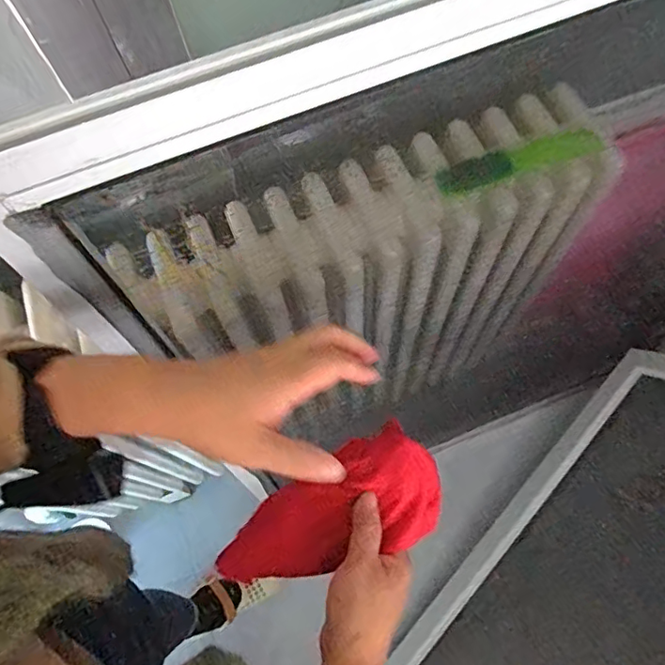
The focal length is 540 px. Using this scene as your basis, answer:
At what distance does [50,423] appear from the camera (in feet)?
1.070

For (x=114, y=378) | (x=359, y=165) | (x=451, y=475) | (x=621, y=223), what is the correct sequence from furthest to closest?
(x=451, y=475) > (x=621, y=223) > (x=359, y=165) > (x=114, y=378)

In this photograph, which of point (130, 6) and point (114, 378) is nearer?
point (114, 378)

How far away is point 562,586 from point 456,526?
0.775ft

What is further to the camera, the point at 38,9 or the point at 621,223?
the point at 621,223

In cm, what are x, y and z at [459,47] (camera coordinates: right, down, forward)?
(8.4, -18.8, 35.7)

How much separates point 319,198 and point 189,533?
877 millimetres

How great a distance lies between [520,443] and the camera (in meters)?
1.238

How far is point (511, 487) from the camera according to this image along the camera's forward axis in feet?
3.942

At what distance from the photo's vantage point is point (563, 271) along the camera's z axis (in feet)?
3.368

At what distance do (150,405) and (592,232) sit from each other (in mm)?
884

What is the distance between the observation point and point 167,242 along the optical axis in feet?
1.805

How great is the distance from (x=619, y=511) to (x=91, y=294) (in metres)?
1.106

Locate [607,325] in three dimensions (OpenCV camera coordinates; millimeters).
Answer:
(553, -14, 1089)

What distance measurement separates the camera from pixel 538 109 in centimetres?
62.5

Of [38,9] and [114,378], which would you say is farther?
[38,9]

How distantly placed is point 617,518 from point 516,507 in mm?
196

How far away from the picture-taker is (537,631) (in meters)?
1.070

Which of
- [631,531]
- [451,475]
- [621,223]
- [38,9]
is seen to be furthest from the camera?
[451,475]

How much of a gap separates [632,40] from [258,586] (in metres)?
1.141

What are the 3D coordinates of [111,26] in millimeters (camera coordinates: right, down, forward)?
(-169, -233, 413)

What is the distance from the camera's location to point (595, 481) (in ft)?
3.722

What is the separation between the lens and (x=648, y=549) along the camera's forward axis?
104.6cm
